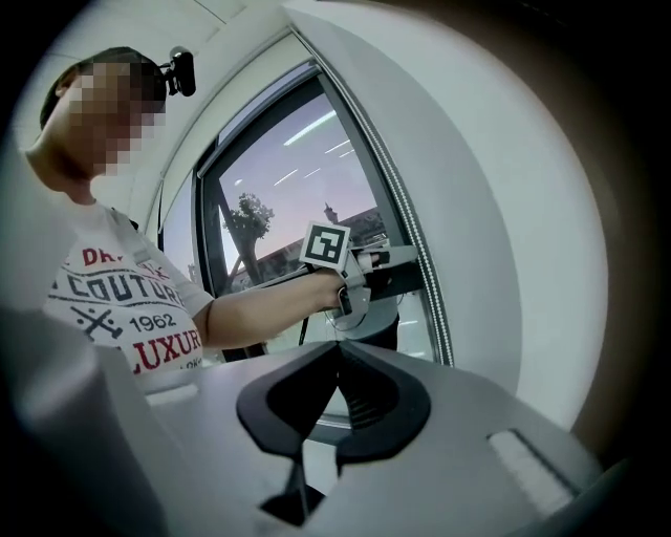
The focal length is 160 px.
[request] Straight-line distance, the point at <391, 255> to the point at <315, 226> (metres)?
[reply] about 0.131m
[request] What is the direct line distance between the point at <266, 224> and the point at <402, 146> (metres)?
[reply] about 0.466m
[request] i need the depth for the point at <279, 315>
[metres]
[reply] about 0.239m
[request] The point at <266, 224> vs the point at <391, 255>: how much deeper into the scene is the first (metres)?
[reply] about 0.262m
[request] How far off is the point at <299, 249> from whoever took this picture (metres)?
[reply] about 0.469m
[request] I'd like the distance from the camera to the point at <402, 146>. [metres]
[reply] about 0.291m
